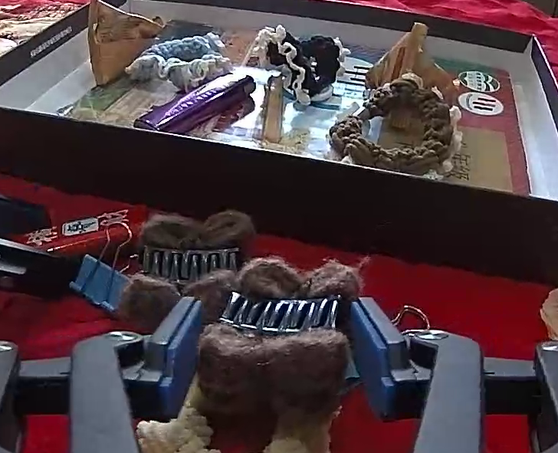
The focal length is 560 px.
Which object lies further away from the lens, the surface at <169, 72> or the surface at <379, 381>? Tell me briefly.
Farther: the surface at <169, 72>

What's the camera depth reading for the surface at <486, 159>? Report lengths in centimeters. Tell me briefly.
Around 29.2 centimetres.

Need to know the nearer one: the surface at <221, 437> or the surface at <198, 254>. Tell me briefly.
the surface at <221, 437>

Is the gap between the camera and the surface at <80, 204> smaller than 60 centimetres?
yes

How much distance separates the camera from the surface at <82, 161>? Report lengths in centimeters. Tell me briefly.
Depth: 25.4 centimetres.

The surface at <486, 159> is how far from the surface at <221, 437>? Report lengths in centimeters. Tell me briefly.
Approximately 21.5 centimetres.

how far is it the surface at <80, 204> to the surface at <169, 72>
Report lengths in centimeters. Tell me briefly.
Just about 11.6 centimetres.

